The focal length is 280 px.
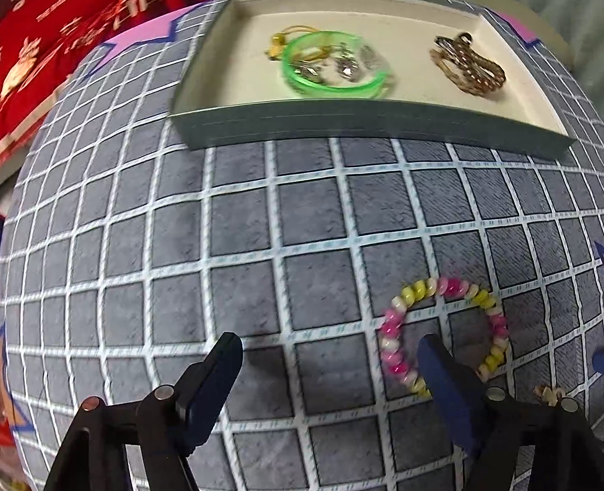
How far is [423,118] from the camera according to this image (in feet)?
0.462

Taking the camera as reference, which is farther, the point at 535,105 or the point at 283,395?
the point at 535,105

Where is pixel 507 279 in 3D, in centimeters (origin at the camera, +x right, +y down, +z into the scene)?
(11.8, 1.8, 12.9)

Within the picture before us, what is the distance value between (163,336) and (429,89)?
0.245 metres

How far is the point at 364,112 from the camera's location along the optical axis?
14.1 cm

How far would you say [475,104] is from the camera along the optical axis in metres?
0.171

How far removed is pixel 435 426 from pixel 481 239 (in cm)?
10.8

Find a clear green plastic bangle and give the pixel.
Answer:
[335, 66]

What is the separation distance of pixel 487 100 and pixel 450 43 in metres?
0.068

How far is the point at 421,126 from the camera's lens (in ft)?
0.487

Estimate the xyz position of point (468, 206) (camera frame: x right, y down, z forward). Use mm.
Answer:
(99, -25, 144)

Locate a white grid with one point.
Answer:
[310, 245]

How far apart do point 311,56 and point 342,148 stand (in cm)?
9.5

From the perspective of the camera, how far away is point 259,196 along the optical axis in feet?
0.502

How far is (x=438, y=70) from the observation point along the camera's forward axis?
0.184 meters

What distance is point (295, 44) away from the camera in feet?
0.563

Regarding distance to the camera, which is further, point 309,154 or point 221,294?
point 309,154

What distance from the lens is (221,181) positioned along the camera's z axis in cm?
15.8

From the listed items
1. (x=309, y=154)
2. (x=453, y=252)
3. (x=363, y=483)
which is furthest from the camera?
(x=309, y=154)
